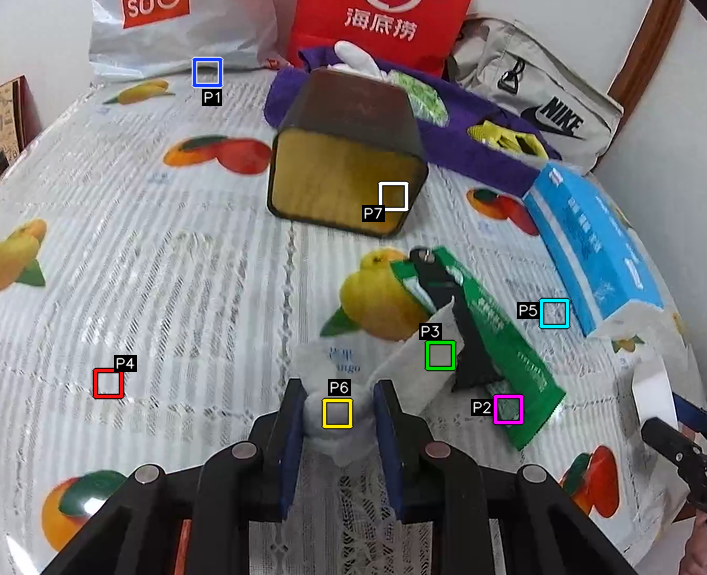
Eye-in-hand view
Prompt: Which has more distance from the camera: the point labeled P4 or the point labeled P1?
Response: the point labeled P1

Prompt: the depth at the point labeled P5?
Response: about 8.2 inches

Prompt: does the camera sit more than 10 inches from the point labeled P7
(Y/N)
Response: N

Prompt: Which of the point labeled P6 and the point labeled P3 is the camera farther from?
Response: the point labeled P3

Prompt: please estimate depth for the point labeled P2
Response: about 5.6 inches

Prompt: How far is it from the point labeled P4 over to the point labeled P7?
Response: about 6.7 inches

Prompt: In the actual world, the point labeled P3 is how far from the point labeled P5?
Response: about 5.5 inches

